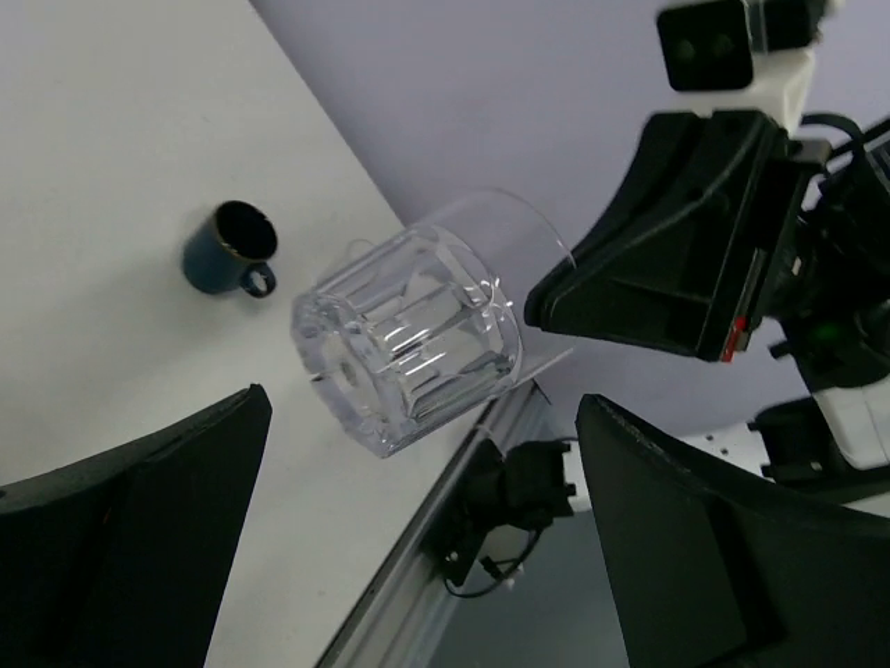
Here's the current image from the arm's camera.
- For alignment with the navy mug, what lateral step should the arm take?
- 18.0 cm to the left.
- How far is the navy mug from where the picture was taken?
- 46.4 cm.
